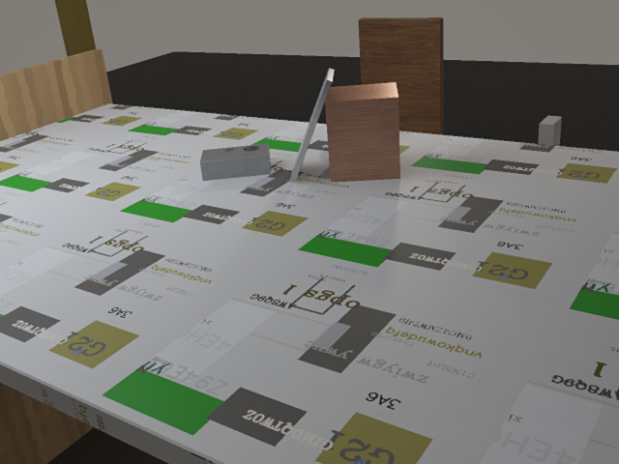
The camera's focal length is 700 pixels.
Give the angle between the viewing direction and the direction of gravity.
65 degrees
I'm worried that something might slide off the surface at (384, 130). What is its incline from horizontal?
90 degrees
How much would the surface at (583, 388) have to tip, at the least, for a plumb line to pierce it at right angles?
0 degrees
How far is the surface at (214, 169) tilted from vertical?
0 degrees
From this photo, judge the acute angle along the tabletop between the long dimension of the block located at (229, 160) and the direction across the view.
4 degrees
